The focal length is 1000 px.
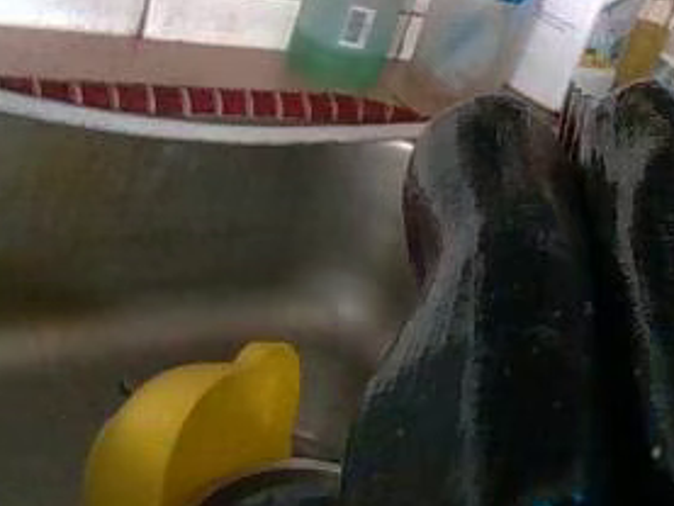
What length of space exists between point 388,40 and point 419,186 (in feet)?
1.698

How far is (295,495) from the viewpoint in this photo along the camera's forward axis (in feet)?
1.591

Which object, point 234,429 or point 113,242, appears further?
point 113,242

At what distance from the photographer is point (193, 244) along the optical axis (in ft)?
1.857

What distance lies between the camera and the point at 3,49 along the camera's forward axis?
1.675 ft

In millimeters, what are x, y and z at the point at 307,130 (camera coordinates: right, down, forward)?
(-16, -70, 561)

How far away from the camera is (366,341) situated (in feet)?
2.075

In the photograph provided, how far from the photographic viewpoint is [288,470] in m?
0.493

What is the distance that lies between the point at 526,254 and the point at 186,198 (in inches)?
18.92

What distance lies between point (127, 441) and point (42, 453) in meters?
0.077

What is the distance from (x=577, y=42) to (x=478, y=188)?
0.621m

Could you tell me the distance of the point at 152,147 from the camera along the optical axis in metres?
0.517

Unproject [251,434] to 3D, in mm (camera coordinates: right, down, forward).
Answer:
(-38, 83, 486)

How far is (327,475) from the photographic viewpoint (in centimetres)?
50.3

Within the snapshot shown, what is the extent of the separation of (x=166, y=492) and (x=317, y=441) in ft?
0.494

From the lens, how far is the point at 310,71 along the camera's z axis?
0.602 m

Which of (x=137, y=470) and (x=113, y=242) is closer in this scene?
(x=137, y=470)

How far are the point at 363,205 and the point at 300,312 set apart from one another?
0.078 metres

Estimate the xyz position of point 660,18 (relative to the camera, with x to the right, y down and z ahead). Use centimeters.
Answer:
(26.3, -19.1, 76.0)

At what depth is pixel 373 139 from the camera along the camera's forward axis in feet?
1.927
